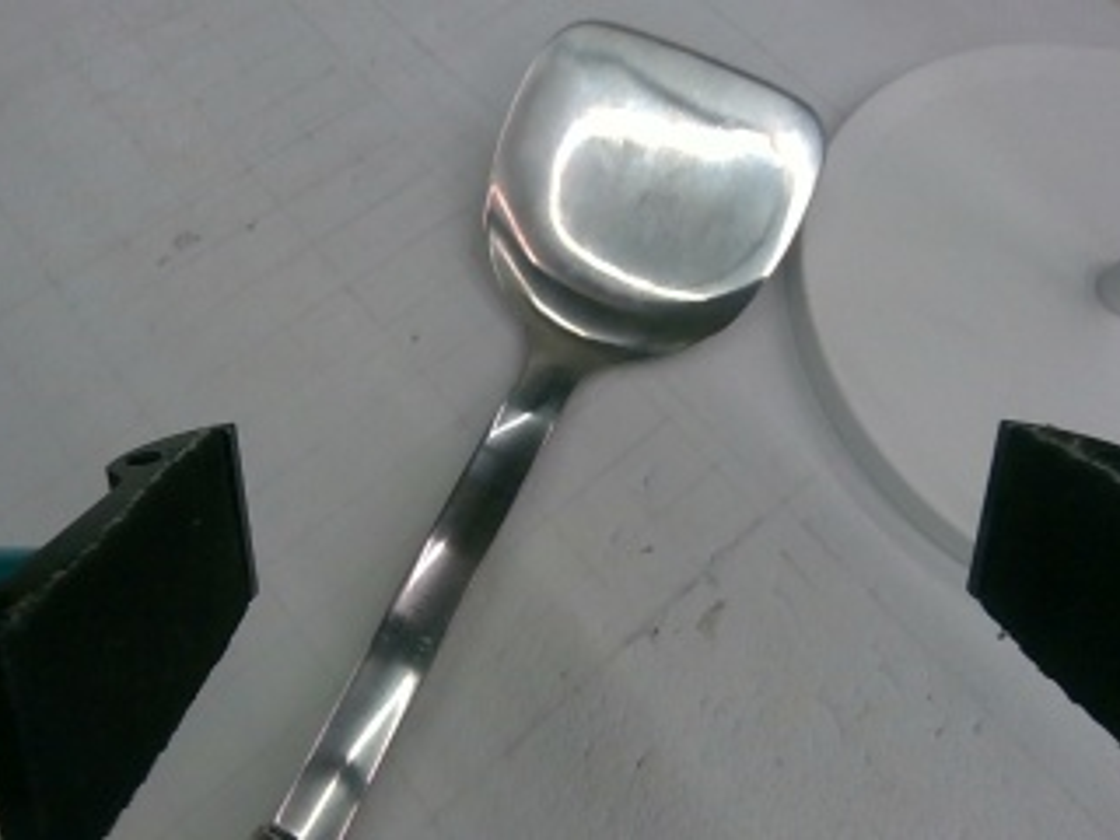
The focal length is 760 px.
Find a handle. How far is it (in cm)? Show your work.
Position in the image: (341, 768)
Edges: (401, 595), (450, 622)
Size in the image = sqrt((450 - 401)^2 + (622 - 595)^2) = 56 px
True size: about 1.5 cm
Depth = focal length * true size / size in the image = 760 * 1.5 / 56 = 20.4 cm
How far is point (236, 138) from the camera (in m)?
0.261
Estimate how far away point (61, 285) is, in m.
0.238
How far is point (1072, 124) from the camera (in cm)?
26.0
